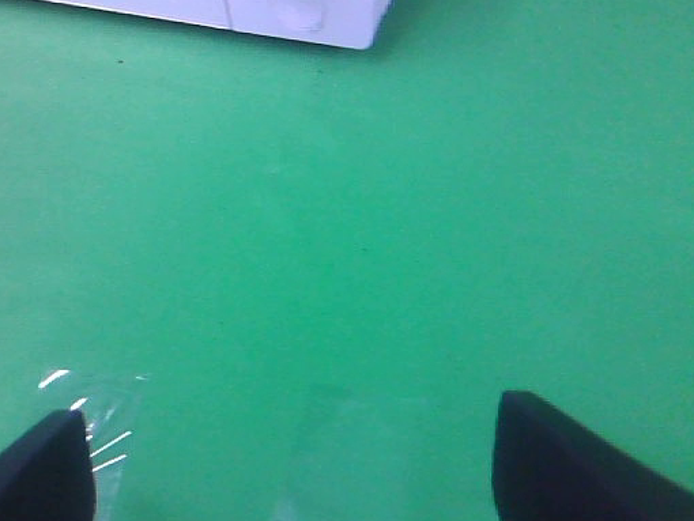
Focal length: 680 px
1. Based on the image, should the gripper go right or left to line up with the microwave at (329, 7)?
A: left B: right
B
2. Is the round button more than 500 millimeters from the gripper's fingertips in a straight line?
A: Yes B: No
B
